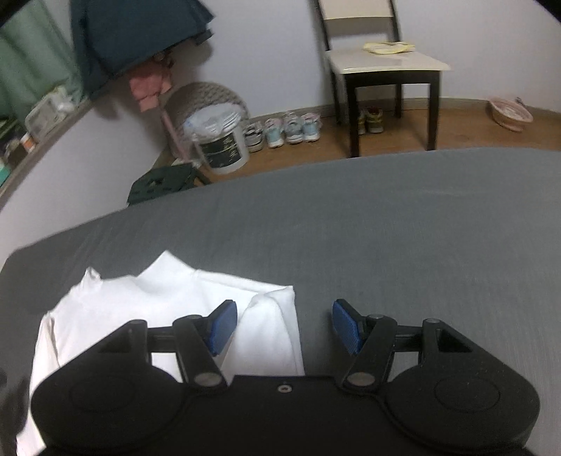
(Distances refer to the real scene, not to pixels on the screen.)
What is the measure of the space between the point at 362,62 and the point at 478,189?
2.628 ft

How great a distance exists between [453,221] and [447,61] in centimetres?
139.1

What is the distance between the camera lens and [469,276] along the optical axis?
14.8cm

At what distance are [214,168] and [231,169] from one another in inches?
3.04

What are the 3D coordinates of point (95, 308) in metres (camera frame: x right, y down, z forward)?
(-0.197, 0.067, 0.213)

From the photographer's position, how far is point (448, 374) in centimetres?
5.3

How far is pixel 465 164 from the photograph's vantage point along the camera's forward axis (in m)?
0.210

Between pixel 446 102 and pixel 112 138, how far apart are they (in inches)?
68.56

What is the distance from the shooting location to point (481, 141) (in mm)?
960

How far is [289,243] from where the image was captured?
20.2cm

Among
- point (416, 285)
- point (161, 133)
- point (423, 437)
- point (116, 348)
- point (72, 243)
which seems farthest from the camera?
point (161, 133)

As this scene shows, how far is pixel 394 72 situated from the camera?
691mm

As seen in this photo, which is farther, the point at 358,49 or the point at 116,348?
the point at 358,49

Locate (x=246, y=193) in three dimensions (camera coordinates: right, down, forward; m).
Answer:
(-0.038, -0.050, 0.251)

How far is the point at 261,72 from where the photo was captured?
107.7 cm

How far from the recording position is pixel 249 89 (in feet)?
3.765

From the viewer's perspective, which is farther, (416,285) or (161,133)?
(161,133)
